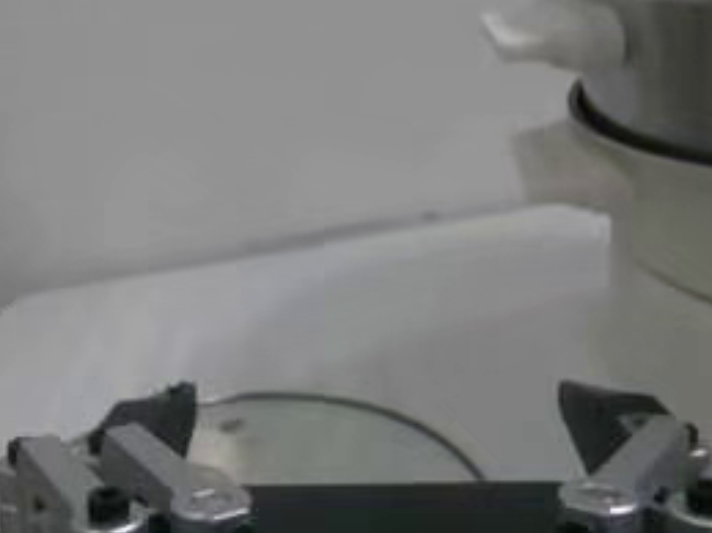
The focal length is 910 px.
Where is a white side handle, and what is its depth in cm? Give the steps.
Pixel: (564, 31)
Edges: (485, 30), (622, 30)
Size in the image = 622 - 485 = 137 px
Physical size ~ 5.2 cm
Distance = focal length * physical size / size in the image = 910 * 5.2 / 137 = 34.5 cm
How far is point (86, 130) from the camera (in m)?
0.687
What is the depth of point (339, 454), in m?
0.433
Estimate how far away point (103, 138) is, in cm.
68.8
